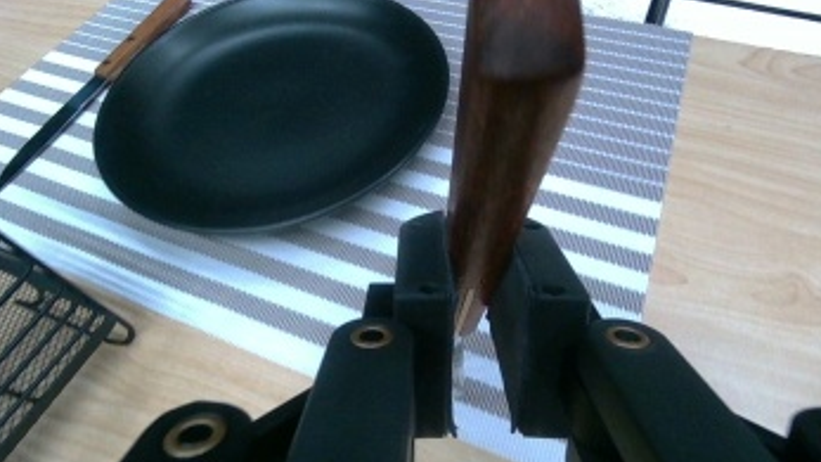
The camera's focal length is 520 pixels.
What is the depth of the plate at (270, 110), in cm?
29.8
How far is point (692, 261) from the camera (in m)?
0.247
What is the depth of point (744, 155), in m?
0.279
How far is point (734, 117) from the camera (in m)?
0.294
